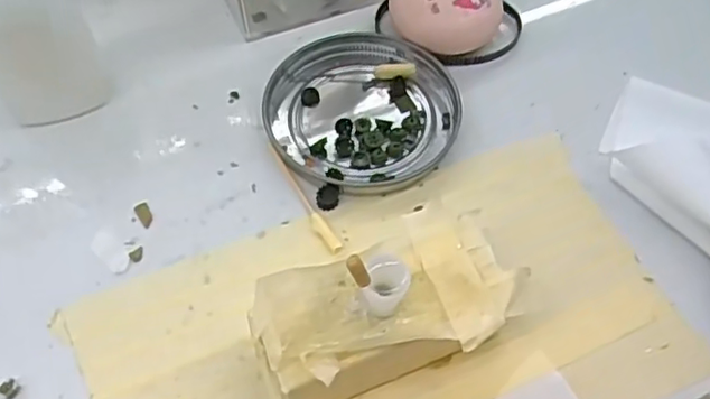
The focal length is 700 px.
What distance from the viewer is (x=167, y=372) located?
0.781ft

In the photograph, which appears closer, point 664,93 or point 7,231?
point 7,231

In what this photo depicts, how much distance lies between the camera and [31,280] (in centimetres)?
25.6

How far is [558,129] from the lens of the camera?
0.966 feet

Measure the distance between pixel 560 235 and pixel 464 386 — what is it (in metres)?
0.071

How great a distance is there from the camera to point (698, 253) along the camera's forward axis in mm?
260

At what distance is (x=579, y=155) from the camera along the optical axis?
0.941 feet

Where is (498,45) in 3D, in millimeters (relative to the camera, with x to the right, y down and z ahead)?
(65, -69, 316)

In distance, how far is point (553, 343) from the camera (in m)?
0.244

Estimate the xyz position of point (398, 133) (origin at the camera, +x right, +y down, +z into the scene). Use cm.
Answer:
(1.8, -2.7, 29.0)

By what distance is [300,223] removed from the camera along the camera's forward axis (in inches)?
10.57

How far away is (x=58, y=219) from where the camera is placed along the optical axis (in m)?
0.269

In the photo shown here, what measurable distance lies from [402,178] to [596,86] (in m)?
0.100

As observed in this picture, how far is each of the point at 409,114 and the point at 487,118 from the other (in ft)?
0.111

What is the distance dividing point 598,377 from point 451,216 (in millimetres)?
74

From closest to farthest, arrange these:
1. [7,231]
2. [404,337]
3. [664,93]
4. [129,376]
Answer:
[404,337], [129,376], [7,231], [664,93]

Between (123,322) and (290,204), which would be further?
(290,204)

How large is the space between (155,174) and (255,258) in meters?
0.058

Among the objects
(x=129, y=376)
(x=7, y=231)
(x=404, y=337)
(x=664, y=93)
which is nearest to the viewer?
(x=404, y=337)

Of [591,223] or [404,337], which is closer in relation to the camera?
[404,337]

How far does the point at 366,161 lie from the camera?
28.4 centimetres

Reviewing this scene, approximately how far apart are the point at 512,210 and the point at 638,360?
0.229 ft

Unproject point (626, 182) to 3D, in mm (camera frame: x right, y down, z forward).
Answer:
(106, -7, 275)
